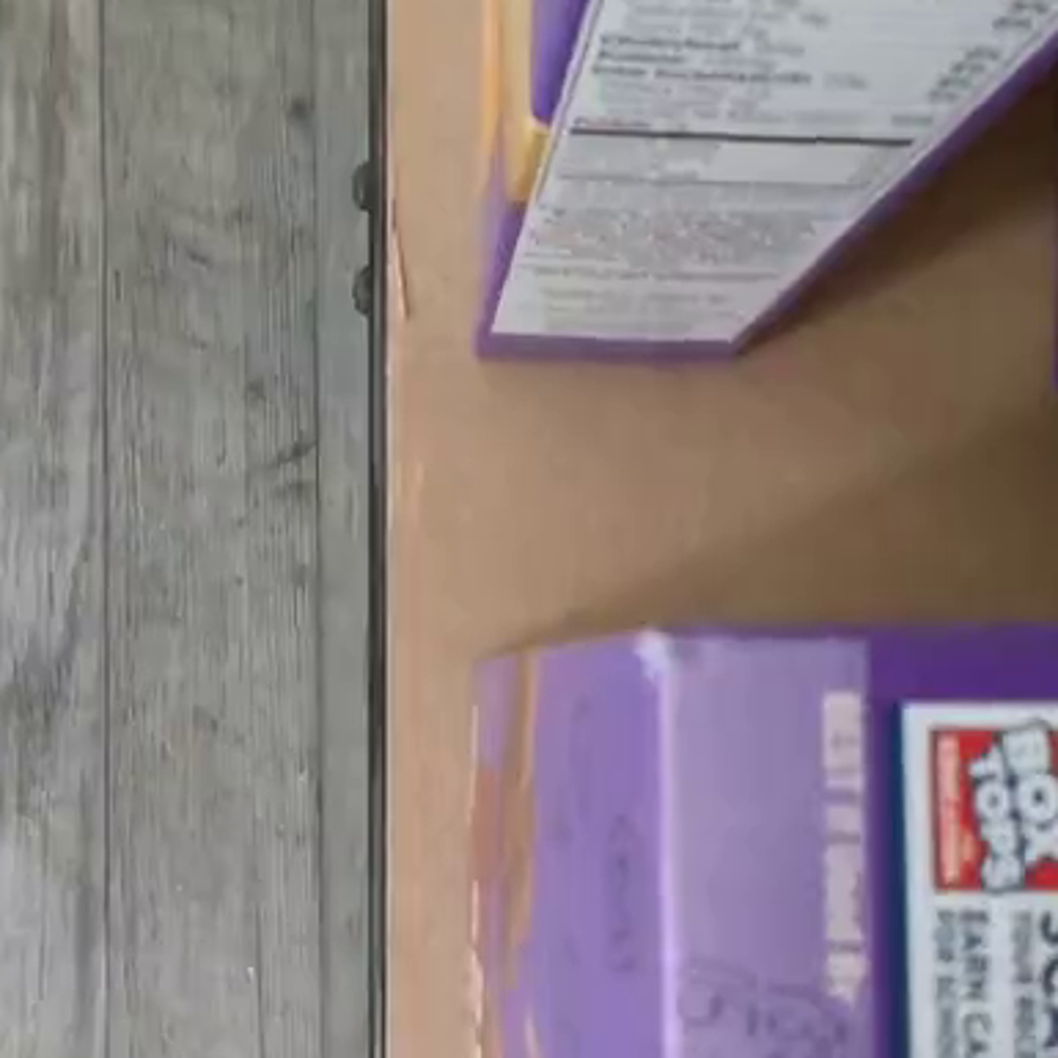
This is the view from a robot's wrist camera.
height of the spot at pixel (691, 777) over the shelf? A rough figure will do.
20 cm

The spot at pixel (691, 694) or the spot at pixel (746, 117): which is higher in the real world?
The spot at pixel (691, 694)

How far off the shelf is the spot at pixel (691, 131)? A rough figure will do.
13 cm

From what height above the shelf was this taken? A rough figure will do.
30 cm

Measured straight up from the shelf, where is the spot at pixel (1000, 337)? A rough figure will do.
0 cm

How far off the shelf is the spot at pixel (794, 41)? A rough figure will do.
16 cm

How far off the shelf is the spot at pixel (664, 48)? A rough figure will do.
15 cm

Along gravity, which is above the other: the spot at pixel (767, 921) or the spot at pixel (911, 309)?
The spot at pixel (767, 921)

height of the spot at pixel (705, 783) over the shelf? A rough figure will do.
20 cm

